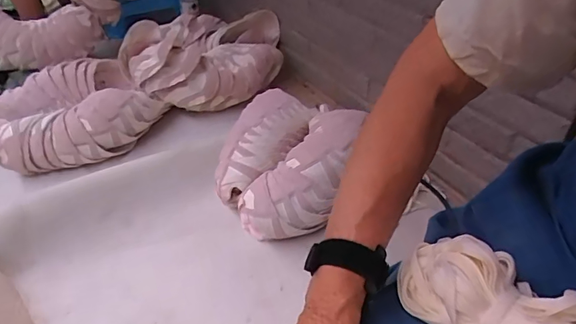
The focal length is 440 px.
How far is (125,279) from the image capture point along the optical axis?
32.42 inches

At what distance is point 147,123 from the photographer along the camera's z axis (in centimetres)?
111.1

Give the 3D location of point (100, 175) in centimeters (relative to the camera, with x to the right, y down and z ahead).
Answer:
(-40.0, 2.9, 92.8)

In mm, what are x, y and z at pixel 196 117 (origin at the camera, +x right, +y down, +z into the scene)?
(-252, -122, 1196)

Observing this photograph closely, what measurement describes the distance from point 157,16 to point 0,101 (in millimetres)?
783

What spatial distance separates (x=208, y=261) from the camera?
0.862 meters

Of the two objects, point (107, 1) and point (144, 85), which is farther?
point (107, 1)

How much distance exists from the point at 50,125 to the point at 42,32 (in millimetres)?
471

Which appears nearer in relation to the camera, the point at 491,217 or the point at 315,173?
the point at 491,217

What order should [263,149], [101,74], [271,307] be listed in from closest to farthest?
[271,307] < [263,149] < [101,74]

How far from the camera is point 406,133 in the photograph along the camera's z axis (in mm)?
334

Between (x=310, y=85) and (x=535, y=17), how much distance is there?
107.3 centimetres

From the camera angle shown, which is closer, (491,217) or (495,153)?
(491,217)

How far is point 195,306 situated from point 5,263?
0.390m

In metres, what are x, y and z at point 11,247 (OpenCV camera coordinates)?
(-0.539, 0.167, 0.847)

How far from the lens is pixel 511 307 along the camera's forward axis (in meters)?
0.307

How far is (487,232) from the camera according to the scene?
1.305ft

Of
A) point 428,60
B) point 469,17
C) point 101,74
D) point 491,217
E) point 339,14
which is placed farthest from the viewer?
point 101,74

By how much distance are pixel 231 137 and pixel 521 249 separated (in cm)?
65.5

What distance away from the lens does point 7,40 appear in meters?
1.311

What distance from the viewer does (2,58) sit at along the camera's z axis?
132.0cm

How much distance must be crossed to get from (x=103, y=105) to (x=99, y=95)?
0.138ft

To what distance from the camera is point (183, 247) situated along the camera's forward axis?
880mm
